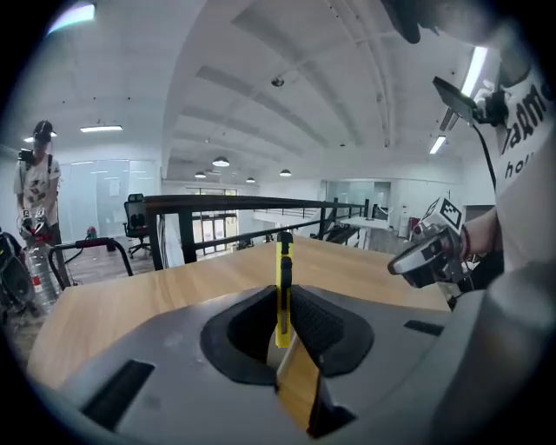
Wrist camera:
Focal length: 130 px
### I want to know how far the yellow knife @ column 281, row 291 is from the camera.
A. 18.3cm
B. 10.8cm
B. 10.8cm

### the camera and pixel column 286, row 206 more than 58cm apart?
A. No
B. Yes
B. Yes

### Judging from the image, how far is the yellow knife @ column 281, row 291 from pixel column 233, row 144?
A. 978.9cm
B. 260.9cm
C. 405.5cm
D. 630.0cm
D. 630.0cm

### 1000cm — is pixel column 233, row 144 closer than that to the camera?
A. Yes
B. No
A. Yes

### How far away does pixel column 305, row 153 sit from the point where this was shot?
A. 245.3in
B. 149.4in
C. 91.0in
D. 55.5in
A. 245.3in

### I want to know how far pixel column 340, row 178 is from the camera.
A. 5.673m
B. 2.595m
A. 5.673m

